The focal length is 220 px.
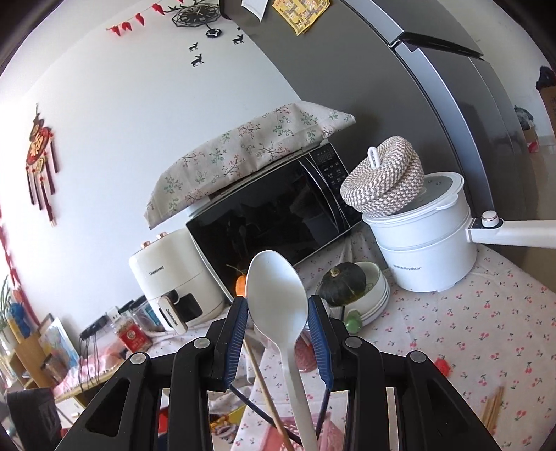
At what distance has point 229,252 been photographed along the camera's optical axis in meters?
0.530

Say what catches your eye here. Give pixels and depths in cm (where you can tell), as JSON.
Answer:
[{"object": "holder", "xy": [274, 448]}, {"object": "white plastic spoon", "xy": [277, 294], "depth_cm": 13.4}, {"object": "dark squash", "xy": [343, 284], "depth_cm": 39.4}]

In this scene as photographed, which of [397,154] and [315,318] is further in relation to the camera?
[397,154]

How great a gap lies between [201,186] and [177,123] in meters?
0.534

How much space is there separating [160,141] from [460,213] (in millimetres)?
1009

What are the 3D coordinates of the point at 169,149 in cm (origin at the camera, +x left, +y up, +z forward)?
(45.0, 32.5, 79.6)

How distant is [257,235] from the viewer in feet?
1.791

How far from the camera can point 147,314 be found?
0.619 meters

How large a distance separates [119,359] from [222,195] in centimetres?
76.8

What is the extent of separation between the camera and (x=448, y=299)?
294mm

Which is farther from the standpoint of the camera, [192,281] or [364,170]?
[192,281]

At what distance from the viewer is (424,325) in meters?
0.284

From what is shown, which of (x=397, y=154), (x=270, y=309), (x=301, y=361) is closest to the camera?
(x=270, y=309)

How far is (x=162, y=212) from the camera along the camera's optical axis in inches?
17.61

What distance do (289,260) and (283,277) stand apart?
43.0 centimetres

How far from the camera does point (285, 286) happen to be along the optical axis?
0.446 feet

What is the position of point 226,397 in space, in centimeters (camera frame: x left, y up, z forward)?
(16.3, -52.3, 50.4)

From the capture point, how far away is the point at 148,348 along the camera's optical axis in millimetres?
553
